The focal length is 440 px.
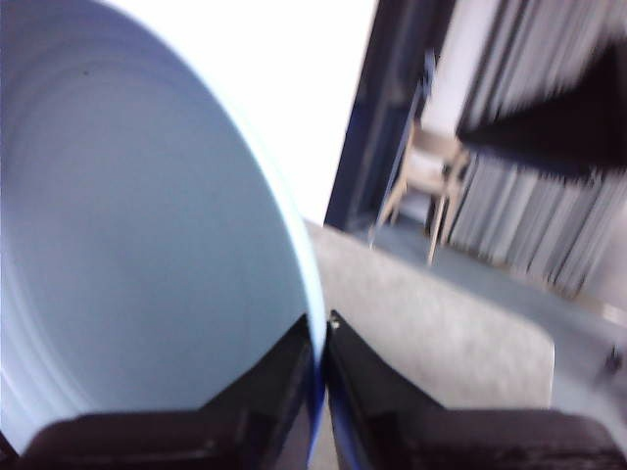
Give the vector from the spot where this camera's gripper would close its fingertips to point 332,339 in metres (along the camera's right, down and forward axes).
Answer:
(0.003, -0.001, -0.023)

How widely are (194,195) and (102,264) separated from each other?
0.190 ft

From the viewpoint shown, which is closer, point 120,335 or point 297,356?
point 297,356

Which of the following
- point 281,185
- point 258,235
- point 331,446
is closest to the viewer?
point 281,185

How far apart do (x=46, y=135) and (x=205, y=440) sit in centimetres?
14.3

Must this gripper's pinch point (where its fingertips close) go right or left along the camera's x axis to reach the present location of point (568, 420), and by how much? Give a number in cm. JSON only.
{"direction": "right", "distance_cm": 3.1}

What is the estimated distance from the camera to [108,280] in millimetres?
172

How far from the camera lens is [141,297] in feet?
0.55

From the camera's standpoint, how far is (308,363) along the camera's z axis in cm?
10.4

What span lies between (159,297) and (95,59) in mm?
82

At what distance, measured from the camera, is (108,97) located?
14.0cm

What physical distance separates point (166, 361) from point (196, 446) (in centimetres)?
12.9

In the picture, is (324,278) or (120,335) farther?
(324,278)

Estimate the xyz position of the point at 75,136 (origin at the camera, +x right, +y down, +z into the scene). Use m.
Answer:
(-0.083, -0.034, 0.152)

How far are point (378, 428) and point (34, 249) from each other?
16.6 cm

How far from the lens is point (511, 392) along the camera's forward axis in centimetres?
61.5

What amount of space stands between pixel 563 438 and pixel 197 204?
4.63 inches

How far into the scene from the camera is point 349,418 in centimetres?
8.8

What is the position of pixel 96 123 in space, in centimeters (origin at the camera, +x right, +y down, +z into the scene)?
(-7.4, -3.7, 14.7)

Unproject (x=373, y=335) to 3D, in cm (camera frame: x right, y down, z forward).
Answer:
(7.7, 14.6, 65.0)

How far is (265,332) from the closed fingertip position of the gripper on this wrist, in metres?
0.02

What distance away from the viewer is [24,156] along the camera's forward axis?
16.1 cm

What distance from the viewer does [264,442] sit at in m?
0.07

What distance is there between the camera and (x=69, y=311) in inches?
7.16

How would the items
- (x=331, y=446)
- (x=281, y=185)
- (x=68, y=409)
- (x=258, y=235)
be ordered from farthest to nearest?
(x=331, y=446)
(x=68, y=409)
(x=258, y=235)
(x=281, y=185)

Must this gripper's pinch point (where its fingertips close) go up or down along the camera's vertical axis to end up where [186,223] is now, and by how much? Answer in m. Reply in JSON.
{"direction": "up", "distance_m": 0.031}

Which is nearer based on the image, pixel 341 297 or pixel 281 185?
pixel 281 185
